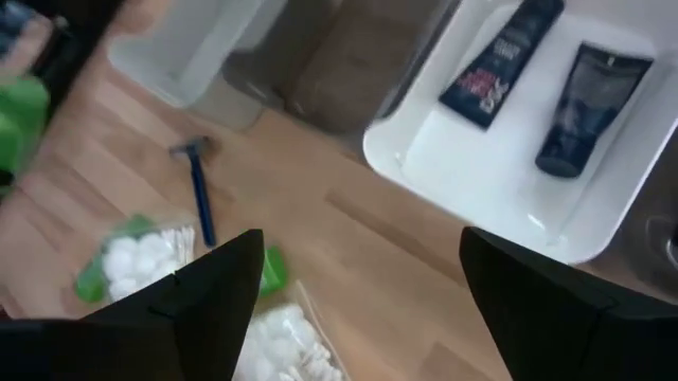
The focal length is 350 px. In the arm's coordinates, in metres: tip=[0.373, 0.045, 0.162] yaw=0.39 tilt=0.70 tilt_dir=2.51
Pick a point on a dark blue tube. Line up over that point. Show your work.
Dark blue tube: pixel (606, 73)
Going straight down, the gripper lands at: (442, 260)
Error right in the picture ~ 0.121 m
Error up in the picture ~ 0.128 m
Picture right, in the arm's axes = (cos(yaw), sin(yaw)) = (cos(0.39), sin(0.39)) = (0.925, 0.380)
Picture up, in the arm's axes = (-sin(yaw), cos(yaw)) = (-0.380, 0.925)
Move = error right * picture right + error up * picture up = 0.121 * (0.925, 0.380) + 0.128 * (-0.380, 0.925) = (0.063, 0.164) m
Target = tip + move = (0.373, 0.045) + (0.063, 0.164) = (0.436, 0.209) m
Length of the move = sqrt(0.063**2 + 0.164**2) = 0.176 m
Lined up already (within 0.02 m)? 0.176 >= 0.02, so no
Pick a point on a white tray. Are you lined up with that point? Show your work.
White tray: pixel (464, 165)
Going straight down, the gripper lands at: (442, 260)
Error right in the picture ~ 0.021 m
Error up in the picture ~ 0.072 m
Picture right, in the arm's axes = (cos(yaw), sin(yaw)) = (cos(0.39), sin(0.39)) = (0.925, 0.380)
Picture up, in the arm's axes = (-sin(yaw), cos(yaw)) = (-0.380, 0.925)
Move = error right * picture right + error up * picture up = 0.021 * (0.925, 0.380) + 0.072 * (-0.380, 0.925) = (-0.008, 0.075) m
Target = tip + move = (0.373, 0.045) + (-0.008, 0.075) = (0.365, 0.120) m
Length of the move = sqrt((-0.008)**2 + 0.075**2) = 0.075 m
Lined up (within 0.02 m)? 0.075 >= 0.02, so no
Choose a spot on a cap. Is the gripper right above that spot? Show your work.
Cap: pixel (566, 151)
Going straight down, the gripper lands at: (442, 260)
Error right in the picture ~ 0.086 m
Error up in the picture ~ 0.069 m
Picture right, in the arm's axes = (cos(yaw), sin(yaw)) = (cos(0.39), sin(0.39)) = (0.925, 0.380)
Picture up, in the arm's axes = (-sin(yaw), cos(yaw)) = (-0.380, 0.925)
Move = error right * picture right + error up * picture up = 0.086 * (0.925, 0.380) + 0.069 * (-0.380, 0.925) = (0.053, 0.097) m
Target = tip + move = (0.373, 0.045) + (0.053, 0.097) = (0.426, 0.142) m
Length of the move = sqrt(0.053**2 + 0.097**2) = 0.111 m
Lined up (within 0.02 m)? 0.111 >= 0.02, so no
